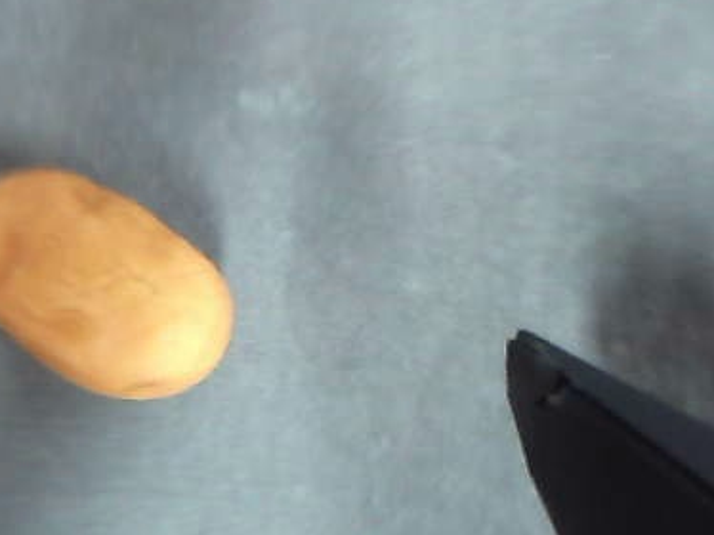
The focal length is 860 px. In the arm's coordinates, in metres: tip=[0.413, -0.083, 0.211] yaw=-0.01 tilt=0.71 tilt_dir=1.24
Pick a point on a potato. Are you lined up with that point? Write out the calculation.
Potato: pixel (98, 283)
Spot straight below the gripper: (108, 422)
Gap right in the picture ≈ -0.010 m
Gap up in the picture ≈ 0.039 m
Picture right, in the arm's axes = (cos(yaw), sin(yaw)) = (cos(-0.01), sin(-0.01)) = (1.000, -0.010)
Picture up, in the arm's axes = (-sin(yaw), cos(yaw)) = (0.010, 1.000)
Move = gap right × picture right + gap up × picture up = -0.010 × (1.000, -0.010) + 0.039 × (0.010, 1.000) = (-0.010, 0.039) m
New position = tip + move = (0.413, -0.083) + (-0.010, 0.039) = (0.403, -0.044) m
Distance to move = √((-0.010)² + 0.039²) = 0.040 m
Lined up (within 0.02 m)? 0.040 ≥ 0.02, so no
